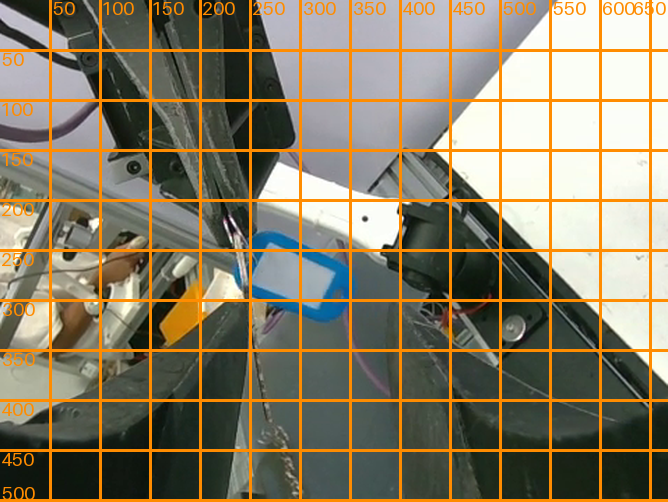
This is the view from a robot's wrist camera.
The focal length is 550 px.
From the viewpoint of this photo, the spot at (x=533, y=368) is fifty-six centimetres away.
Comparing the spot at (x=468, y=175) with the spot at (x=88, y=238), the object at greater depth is the spot at (x=88, y=238).
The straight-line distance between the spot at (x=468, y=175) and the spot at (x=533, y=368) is twenty-eight centimetres.
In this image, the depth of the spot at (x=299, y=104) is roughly seventy-eight centimetres.
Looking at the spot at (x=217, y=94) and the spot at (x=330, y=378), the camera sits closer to the spot at (x=217, y=94).
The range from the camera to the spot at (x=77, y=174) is seventy-one centimetres.
